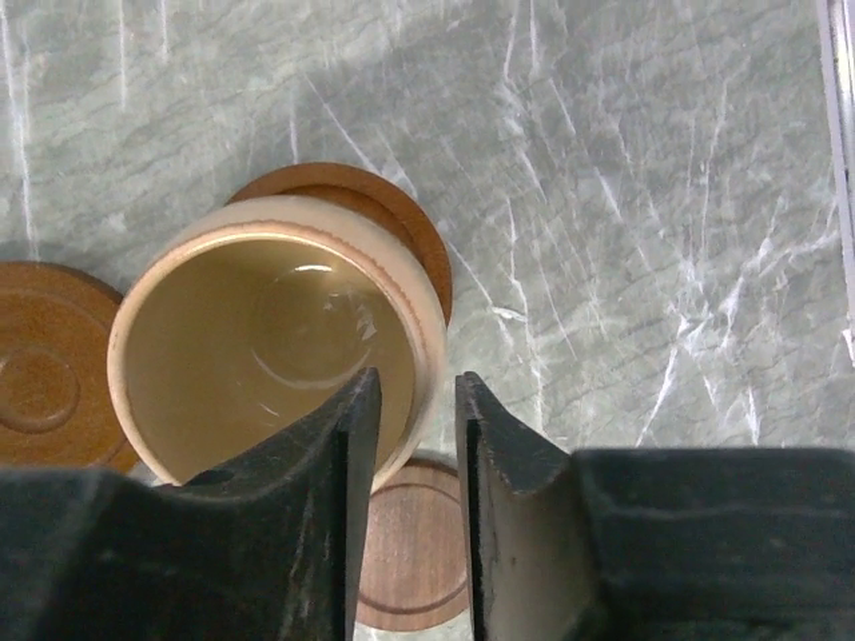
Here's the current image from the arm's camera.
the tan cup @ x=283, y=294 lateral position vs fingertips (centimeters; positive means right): -6.2
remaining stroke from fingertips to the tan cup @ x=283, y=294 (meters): 0.066
